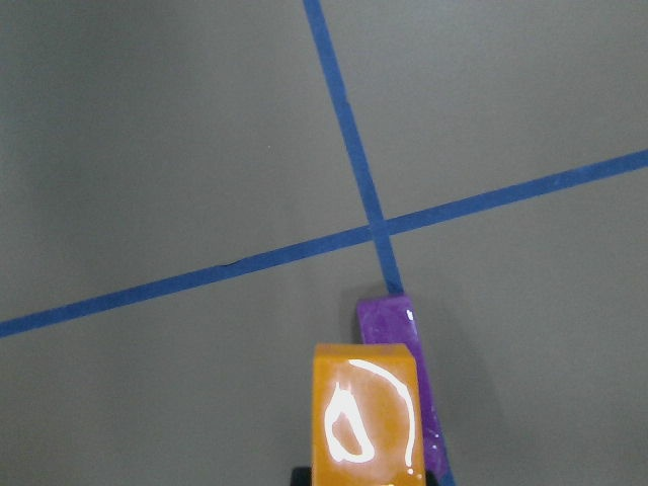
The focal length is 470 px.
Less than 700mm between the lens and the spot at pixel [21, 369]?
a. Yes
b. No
a. Yes
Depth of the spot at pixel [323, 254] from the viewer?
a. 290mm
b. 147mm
a. 290mm
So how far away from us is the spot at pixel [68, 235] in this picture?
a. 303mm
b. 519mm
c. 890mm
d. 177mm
a. 303mm
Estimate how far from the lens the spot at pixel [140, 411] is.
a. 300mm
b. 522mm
a. 300mm
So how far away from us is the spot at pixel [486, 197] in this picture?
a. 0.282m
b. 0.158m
a. 0.282m
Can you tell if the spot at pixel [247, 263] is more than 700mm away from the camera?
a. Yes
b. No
b. No
